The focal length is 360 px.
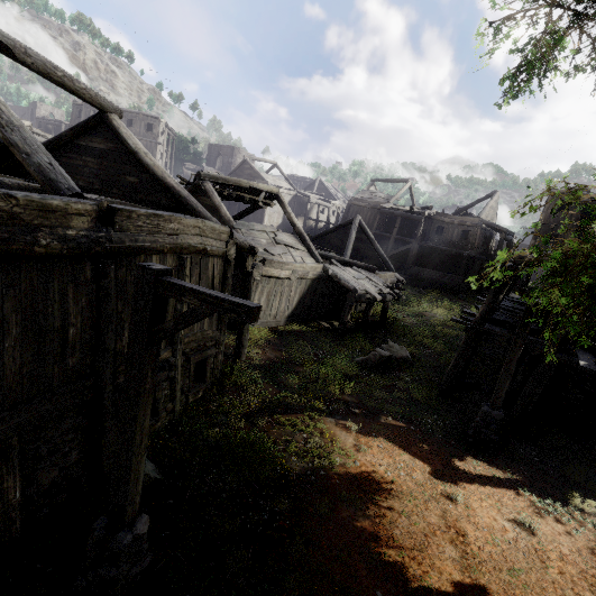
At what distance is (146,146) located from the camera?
44.5 meters

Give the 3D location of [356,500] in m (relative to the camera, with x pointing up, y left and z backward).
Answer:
(-4.39, -1.26, -7.65)

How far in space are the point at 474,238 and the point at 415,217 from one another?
226 inches

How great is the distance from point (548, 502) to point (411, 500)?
3855 mm

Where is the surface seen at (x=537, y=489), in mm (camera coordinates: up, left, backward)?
(-5029, -6244, -9375)

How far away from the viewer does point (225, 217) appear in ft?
54.7

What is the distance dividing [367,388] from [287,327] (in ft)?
19.5

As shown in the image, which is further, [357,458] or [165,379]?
[357,458]

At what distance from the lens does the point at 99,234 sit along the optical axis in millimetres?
5715

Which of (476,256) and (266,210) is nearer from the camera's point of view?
(476,256)

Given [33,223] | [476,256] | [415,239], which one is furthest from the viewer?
[415,239]

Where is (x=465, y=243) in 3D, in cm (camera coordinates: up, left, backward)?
(523, -1599, -3526)

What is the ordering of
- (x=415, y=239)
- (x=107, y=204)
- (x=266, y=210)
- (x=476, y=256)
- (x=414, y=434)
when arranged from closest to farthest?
(x=107, y=204)
(x=414, y=434)
(x=476, y=256)
(x=415, y=239)
(x=266, y=210)

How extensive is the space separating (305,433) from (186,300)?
705 centimetres

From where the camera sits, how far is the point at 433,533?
7.35 meters

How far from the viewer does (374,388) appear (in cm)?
1322

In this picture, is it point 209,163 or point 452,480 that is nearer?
point 452,480

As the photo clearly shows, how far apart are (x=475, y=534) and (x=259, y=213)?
40254mm

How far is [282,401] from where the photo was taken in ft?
36.5

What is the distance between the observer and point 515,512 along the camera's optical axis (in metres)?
8.52

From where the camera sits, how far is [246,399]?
1063 centimetres

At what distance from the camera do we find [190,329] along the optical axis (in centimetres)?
916

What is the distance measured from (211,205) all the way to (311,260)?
18.6 ft
